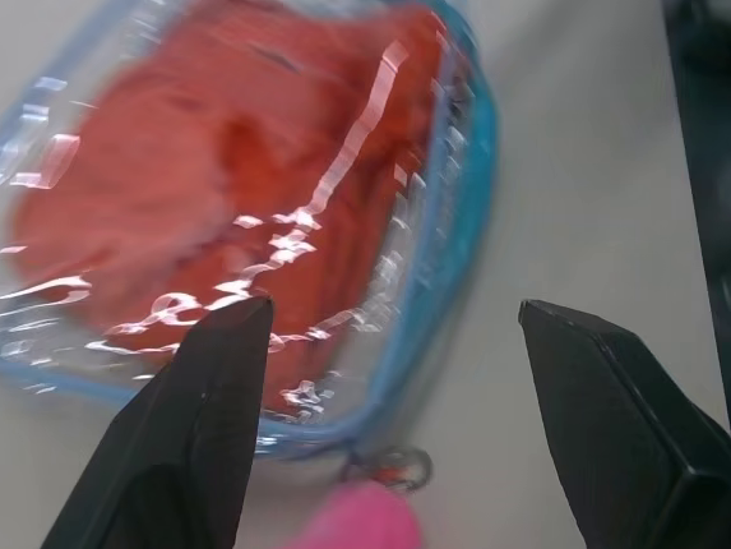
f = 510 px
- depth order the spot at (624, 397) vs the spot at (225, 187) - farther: The spot at (225, 187).
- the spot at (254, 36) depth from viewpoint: 26.1 centimetres.
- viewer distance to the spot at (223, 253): 20.2 centimetres.
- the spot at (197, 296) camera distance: 19.7 centimetres.
